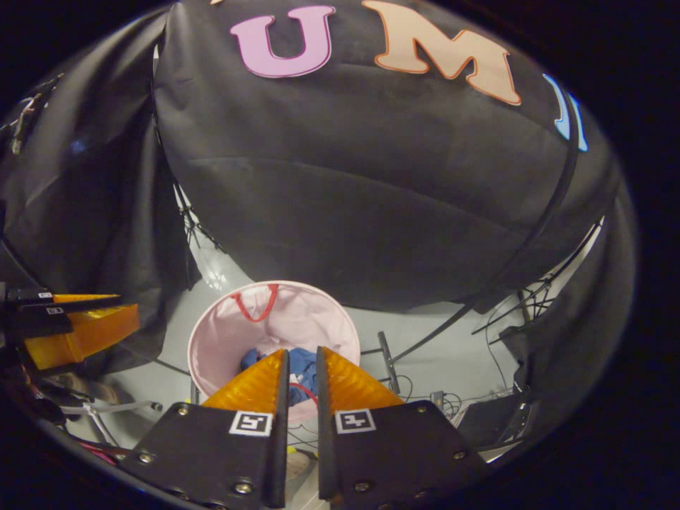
For the spot at column 493, row 214 versus the spot at column 367, row 252, closer to the camera is the spot at column 493, row 214.
For the spot at column 404, row 246 versus the spot at column 455, row 135, closer to the camera is the spot at column 455, row 135.
For the spot at column 387, row 190 versus the spot at column 166, row 256, closer to the camera is the spot at column 387, row 190.
From the lens, the spot at column 396, row 205 is about 56 centimetres away.
The straight-line distance between the spot at column 493, row 214 and the spot at column 387, row 190 is 30 centimetres.
